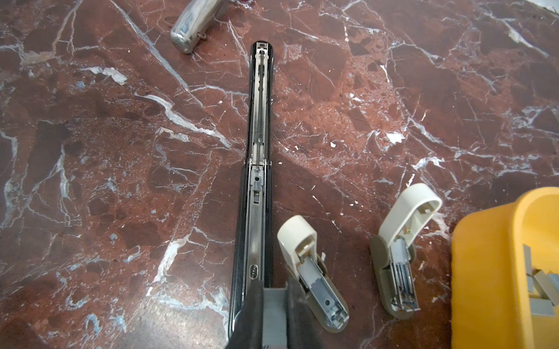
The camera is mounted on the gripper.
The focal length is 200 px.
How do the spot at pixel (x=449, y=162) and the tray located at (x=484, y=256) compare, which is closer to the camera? The tray located at (x=484, y=256) is closest.
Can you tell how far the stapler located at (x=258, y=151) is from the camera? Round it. 19 cm from the camera.
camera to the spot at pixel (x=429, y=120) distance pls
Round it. The spot at pixel (x=429, y=120) sits about 25 cm away.
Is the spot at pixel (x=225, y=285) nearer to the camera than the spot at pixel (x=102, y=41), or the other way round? That's the spot at pixel (x=225, y=285).
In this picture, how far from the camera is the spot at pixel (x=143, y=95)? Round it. The depth is 23 cm.
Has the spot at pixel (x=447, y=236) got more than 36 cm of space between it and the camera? No
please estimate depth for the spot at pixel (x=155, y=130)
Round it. It's 21 cm away.
